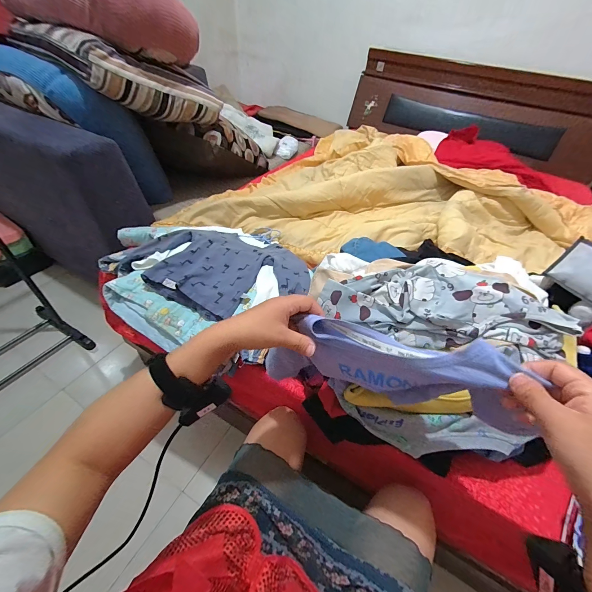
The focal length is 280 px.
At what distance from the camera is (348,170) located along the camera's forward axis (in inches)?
52.72

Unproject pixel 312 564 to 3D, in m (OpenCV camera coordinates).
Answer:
(0.026, 0.437, 0.461)

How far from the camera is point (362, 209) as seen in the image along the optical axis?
1.193 m

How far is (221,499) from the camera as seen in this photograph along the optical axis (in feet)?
1.591

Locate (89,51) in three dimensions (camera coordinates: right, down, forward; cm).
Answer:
(-58.8, -69.9, 80.7)

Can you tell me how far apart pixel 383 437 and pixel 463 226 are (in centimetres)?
76.7

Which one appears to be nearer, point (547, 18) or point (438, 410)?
point (438, 410)

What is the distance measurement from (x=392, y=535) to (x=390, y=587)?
0.062 meters

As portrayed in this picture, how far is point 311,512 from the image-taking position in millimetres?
480

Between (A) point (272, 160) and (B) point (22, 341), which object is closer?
(B) point (22, 341)

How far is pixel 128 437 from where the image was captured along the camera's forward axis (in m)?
0.306

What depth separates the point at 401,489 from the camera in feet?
1.773

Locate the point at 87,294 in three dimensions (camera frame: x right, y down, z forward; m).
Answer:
(-0.979, -0.008, 1.327)

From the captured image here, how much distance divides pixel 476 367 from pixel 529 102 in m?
2.282

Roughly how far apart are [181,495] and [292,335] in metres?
0.834

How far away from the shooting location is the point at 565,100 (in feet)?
5.425

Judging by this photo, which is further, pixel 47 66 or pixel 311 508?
pixel 47 66

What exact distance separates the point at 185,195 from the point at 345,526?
1375 mm

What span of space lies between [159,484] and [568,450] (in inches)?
37.16

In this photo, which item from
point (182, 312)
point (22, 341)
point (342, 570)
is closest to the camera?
point (342, 570)

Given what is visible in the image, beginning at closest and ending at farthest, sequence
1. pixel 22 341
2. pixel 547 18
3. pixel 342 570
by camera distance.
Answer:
pixel 342 570, pixel 22 341, pixel 547 18

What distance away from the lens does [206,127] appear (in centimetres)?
119.7

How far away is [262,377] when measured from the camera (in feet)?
2.074
